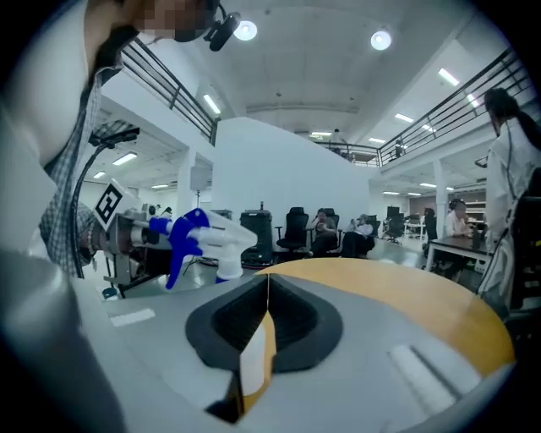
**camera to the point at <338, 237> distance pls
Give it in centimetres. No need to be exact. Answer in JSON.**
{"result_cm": 210}

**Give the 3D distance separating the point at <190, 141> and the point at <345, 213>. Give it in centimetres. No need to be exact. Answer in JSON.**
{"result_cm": 332}

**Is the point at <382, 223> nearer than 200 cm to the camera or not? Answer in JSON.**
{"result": false}

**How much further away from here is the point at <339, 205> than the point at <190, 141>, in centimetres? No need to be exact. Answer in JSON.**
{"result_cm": 48}

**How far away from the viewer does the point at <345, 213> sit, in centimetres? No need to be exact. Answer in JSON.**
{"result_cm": 240}

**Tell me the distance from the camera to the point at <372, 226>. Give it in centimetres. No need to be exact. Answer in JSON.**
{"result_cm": 197}

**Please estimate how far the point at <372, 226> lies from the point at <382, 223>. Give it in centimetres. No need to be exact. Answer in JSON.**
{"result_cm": 327}

